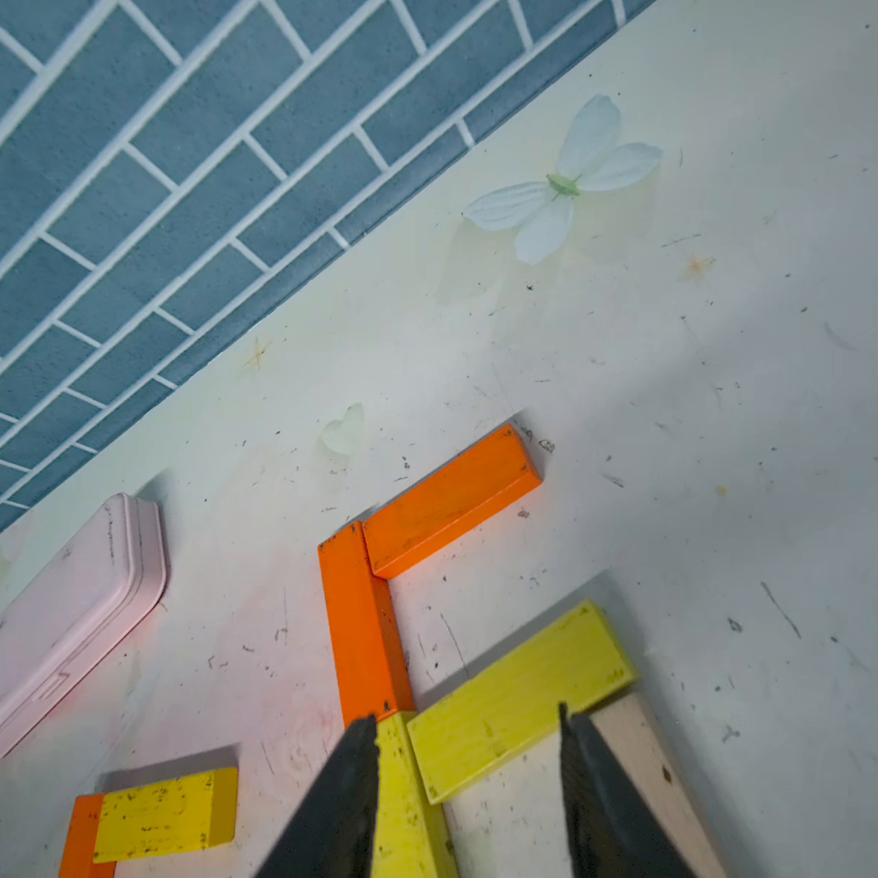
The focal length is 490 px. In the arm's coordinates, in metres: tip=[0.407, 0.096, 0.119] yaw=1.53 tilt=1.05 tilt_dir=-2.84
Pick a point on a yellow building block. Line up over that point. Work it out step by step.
Yellow building block: at (496, 715)
Going straight down, the gripper lands at: (612, 740)
Error right in the picture ≈ -0.038 m
Error up in the picture ≈ 0.007 m
Picture right, in the arm's axes = (cos(yaw), sin(yaw)) = (cos(1.53), sin(1.53)) = (0.041, 0.999)
Picture up, in the arm's axes = (-sin(yaw), cos(yaw)) = (-0.999, 0.041)
Move = error right × picture right + error up × picture up = -0.038 × (0.041, 0.999) + 0.007 × (-0.999, 0.041) = (-0.009, -0.038) m
Goal = tip + move = (0.407, 0.096) + (-0.009, -0.038) = (0.398, 0.058) m
Distance to move = √((-0.009)² + (-0.038)²) = 0.039 m
Lined up to begin with (within 0.02 m)? 0.039 ≥ 0.02, so no
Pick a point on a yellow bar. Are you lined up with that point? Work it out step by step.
Yellow bar: at (413, 836)
Going straight down, the gripper lands at: (612, 740)
Error right in the picture ≈ -0.073 m
Error up in the picture ≈ -0.030 m
Picture right, in the arm's axes = (cos(yaw), sin(yaw)) = (cos(1.53), sin(1.53)) = (0.041, 0.999)
Picture up, in the arm's axes = (-sin(yaw), cos(yaw)) = (-0.999, 0.041)
Move = error right × picture right + error up × picture up = -0.073 × (0.041, 0.999) + (-0.030) × (-0.999, 0.041) = (0.027, -0.074) m
Goal = tip + move = (0.407, 0.096) + (0.027, -0.074) = (0.434, 0.022) m
Distance to move = √(0.027² + (-0.074)²) = 0.079 m
Lined up (within 0.02 m)? 0.079 ≥ 0.02, so no
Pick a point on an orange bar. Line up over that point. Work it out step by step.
Orange bar: at (491, 473)
Going straight down, the gripper lands at: (612, 740)
Error right in the picture ≈ -0.036 m
Error up in the picture ≈ 0.100 m
Picture right, in the arm's axes = (cos(yaw), sin(yaw)) = (cos(1.53), sin(1.53)) = (0.041, 0.999)
Picture up, in the arm's axes = (-sin(yaw), cos(yaw)) = (-0.999, 0.041)
Move = error right × picture right + error up × picture up = -0.036 × (0.041, 0.999) + 0.100 × (-0.999, 0.041) = (-0.101, -0.032) m
Goal = tip + move = (0.407, 0.096) + (-0.101, -0.032) = (0.306, 0.064) m
Distance to move = √((-0.101)² + (-0.032)²) = 0.106 m
Lined up to begin with (within 0.02 m)? 0.106 ≥ 0.02, so no
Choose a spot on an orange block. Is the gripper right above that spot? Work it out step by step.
Orange block: at (86, 830)
Going straight down, the gripper lands at: (612, 740)
Error right in the picture ≈ -0.290 m
Error up in the picture ≈ -0.044 m
Picture right, in the arm's axes = (cos(yaw), sin(yaw)) = (cos(1.53), sin(1.53)) = (0.041, 0.999)
Picture up, in the arm's axes = (-sin(yaw), cos(yaw)) = (-0.999, 0.041)
Move = error right × picture right + error up × picture up = -0.290 × (0.041, 0.999) + (-0.044) × (-0.999, 0.041) = (0.032, -0.292) m
Goal = tip + move = (0.407, 0.096) + (0.032, -0.292) = (0.439, -0.196) m
Distance to move = √(0.032² + (-0.292)²) = 0.294 m
Lined up (within 0.02 m)? 0.294 ≥ 0.02, so no
